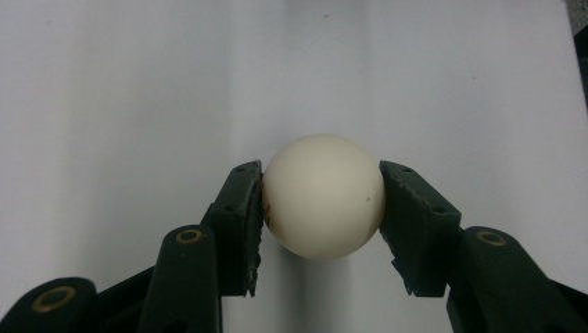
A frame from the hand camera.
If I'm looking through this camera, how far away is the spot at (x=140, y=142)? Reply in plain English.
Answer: The spot at (x=140, y=142) sits about 145 mm away.
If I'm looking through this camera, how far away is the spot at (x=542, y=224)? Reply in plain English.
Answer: The spot at (x=542, y=224) sits about 139 mm away.
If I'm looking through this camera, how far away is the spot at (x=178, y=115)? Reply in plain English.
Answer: The spot at (x=178, y=115) sits about 147 mm away.
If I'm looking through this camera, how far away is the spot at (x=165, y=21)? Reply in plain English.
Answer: The spot at (x=165, y=21) sits about 155 mm away.
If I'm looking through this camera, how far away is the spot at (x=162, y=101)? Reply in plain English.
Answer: The spot at (x=162, y=101) sits about 148 mm away.
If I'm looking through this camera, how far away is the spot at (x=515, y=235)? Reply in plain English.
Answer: The spot at (x=515, y=235) sits about 138 mm away.
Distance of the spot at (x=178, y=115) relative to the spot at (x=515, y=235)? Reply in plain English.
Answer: About 169 mm.
